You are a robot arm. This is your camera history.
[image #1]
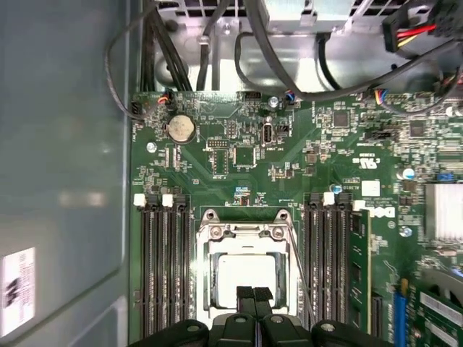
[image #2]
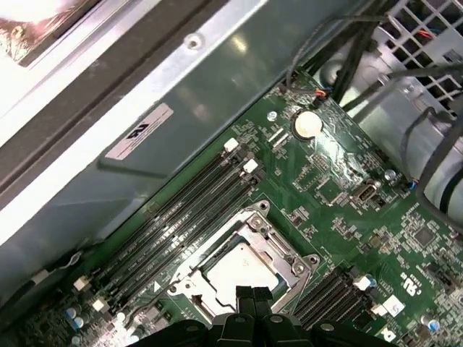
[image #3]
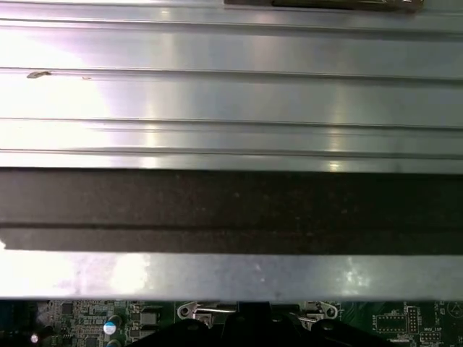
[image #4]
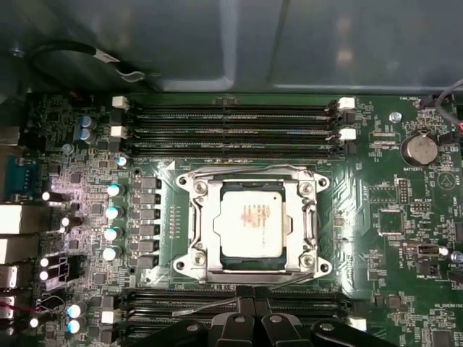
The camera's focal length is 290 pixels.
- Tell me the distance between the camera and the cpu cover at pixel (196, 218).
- 0.187 metres.
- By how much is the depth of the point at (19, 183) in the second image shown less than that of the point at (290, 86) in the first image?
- 0.117 metres.
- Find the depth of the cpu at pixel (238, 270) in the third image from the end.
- 0.210 metres.
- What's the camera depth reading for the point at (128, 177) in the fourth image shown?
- 0.196 metres.
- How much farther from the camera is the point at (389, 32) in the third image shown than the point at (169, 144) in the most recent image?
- 0.034 metres.
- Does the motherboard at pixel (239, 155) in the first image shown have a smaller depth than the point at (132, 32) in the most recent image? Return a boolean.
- False
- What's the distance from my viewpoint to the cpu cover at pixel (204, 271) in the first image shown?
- 0.218 metres.
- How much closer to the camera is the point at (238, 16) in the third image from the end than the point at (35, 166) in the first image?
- 0.047 metres.
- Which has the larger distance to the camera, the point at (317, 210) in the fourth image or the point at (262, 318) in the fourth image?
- The point at (317, 210) in the fourth image.
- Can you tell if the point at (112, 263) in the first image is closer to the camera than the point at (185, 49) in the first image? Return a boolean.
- True
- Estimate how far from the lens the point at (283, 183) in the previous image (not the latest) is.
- 0.042 metres.
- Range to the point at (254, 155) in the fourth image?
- 0.192 metres.
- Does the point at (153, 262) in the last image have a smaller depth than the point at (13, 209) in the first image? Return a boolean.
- False
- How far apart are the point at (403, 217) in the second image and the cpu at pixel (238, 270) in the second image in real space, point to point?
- 0.133 metres.
